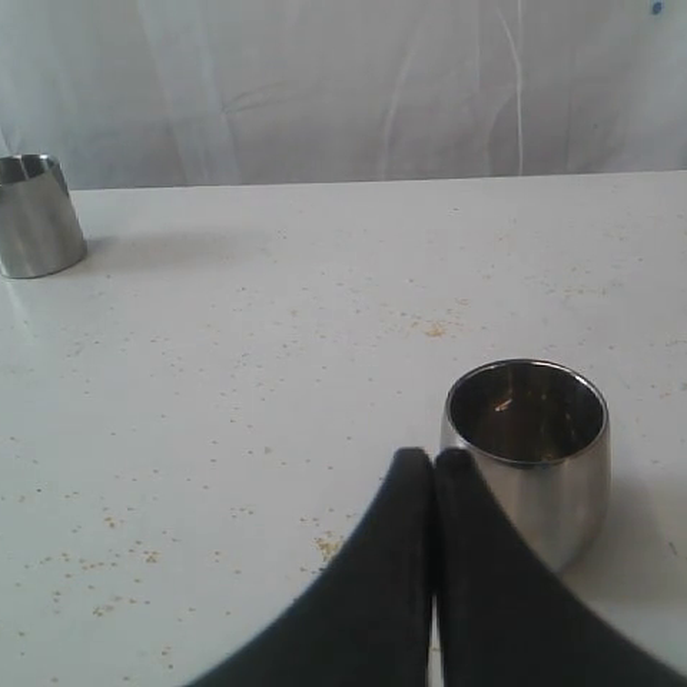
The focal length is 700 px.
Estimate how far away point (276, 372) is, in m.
0.44
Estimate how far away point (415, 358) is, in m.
0.45
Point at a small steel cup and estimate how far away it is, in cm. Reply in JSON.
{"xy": [531, 421], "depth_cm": 32.9}
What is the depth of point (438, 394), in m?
0.41
